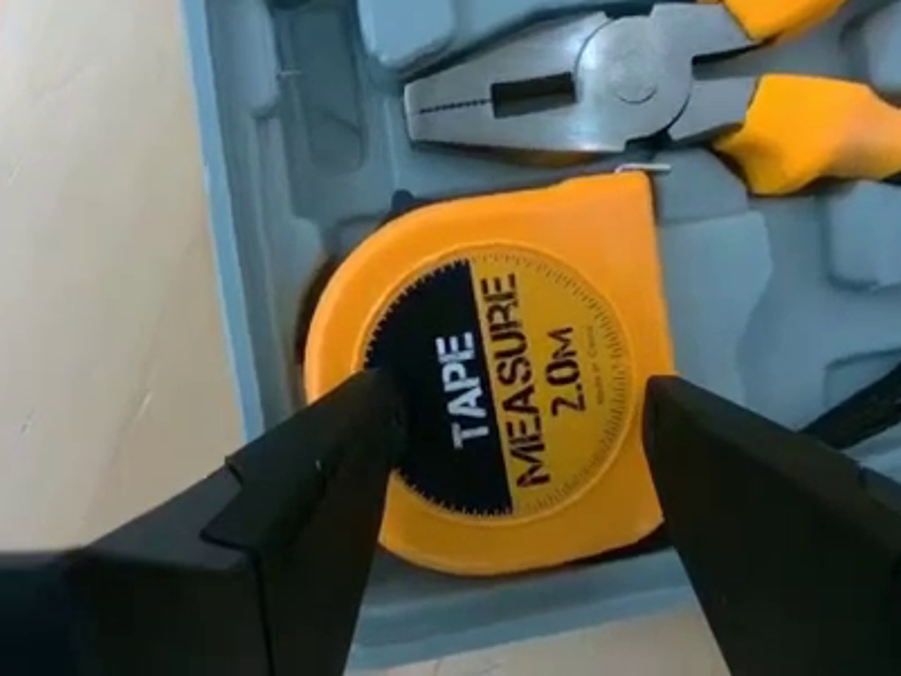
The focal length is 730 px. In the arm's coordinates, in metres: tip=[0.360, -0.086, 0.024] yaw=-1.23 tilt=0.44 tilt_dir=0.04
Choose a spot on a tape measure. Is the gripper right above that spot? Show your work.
Tape measure: at (495, 297)
Going straight down, the gripper lands at: (532, 405)
Error right in the picture ≈ -0.005 m
Error up in the picture ≈ 0.017 m
Picture right, in the arm's axes = (cos(yaw), sin(yaw)) = (cos(-1.23), sin(-1.23)) = (0.334, -0.942)
Picture up, in the arm's axes = (-sin(yaw), cos(yaw)) = (0.942, 0.334)
Move = error right × picture right + error up × picture up = -0.005 × (0.334, -0.942) + 0.017 × (0.942, 0.334) = (0.014, 0.010) m
New position = tip + move = (0.360, -0.086) + (0.014, 0.010) = (0.374, -0.076) m
Length of the move = √(0.014² + 0.010²) = 0.017 m
Lined up (within 0.02 m)? 0.017 < 0.02, so yes
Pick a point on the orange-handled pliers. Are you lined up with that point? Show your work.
Orange-handled pliers: at (585, 84)
Going straight down, the gripper lands at: (532, 405)
Error right in the picture ≈ 0.011 m
Error up in the picture ≈ 0.051 m
Picture right, in the arm's axes = (cos(yaw), sin(yaw)) = (cos(-1.23), sin(-1.23)) = (0.334, -0.942)
Picture up, in the arm's axes = (-sin(yaw), cos(yaw)) = (0.942, 0.334)
Move = error right × picture right + error up × picture up = 0.011 × (0.334, -0.942) + 0.051 × (0.942, 0.334) = (0.052, 0.007) m
New position = tip + move = (0.360, -0.086) + (0.052, 0.007) = (0.412, -0.079) m
Length of the move = √(0.052² + 0.007²) = 0.052 m
Lined up (within 0.02 m)? 0.052 ≥ 0.02, so no
